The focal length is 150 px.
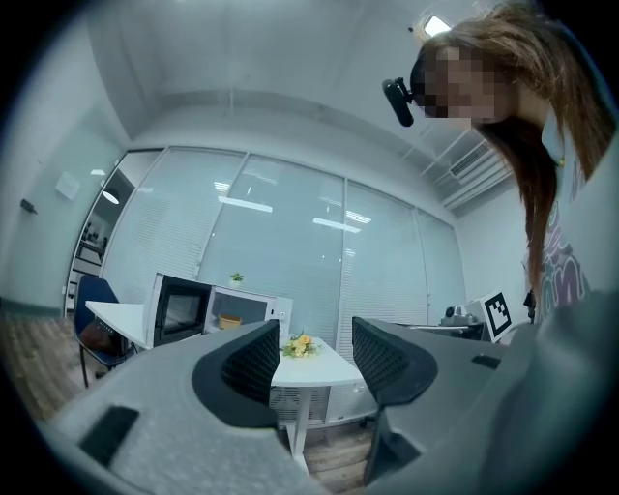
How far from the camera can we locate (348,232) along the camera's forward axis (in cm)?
128.7

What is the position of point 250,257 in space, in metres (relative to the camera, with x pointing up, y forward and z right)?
(-0.069, 1.001, -0.460)

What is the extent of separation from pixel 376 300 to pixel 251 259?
3.478 feet

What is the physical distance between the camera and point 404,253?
1406 mm

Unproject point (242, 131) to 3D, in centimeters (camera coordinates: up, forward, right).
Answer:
(139.9, 136.0, -85.2)

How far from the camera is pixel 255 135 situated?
1.383 metres

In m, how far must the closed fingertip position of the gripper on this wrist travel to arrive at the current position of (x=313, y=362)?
0.585

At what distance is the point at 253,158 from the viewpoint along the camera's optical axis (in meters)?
1.289

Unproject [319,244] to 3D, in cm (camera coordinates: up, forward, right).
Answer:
(3.3, 117.5, 4.7)

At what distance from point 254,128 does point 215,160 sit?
2.270 ft

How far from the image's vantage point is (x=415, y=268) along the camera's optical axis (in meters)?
1.392

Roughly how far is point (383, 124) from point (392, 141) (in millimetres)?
443

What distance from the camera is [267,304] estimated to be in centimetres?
67.7

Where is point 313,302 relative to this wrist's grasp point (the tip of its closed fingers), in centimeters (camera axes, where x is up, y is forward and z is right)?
(-33.9, 91.2, -0.8)

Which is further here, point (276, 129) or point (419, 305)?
point (276, 129)

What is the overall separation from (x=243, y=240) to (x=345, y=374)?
3.345ft

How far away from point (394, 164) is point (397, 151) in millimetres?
421

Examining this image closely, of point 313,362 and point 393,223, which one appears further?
point 393,223

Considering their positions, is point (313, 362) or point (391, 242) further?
point (391, 242)

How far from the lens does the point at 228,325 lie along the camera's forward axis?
0.586 m

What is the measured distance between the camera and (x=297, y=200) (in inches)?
49.36

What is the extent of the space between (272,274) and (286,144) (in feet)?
4.713

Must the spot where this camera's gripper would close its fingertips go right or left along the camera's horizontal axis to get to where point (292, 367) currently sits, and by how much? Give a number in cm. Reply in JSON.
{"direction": "left", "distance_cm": 8.6}

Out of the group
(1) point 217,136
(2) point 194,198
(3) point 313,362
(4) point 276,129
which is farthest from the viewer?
(4) point 276,129

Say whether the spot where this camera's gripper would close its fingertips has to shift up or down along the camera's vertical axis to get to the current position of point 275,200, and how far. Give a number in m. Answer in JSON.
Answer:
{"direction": "up", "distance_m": 0.463}

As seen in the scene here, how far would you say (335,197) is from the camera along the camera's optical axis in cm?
137.7

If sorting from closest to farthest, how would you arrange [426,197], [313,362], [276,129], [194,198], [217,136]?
[313,362]
[194,198]
[217,136]
[276,129]
[426,197]
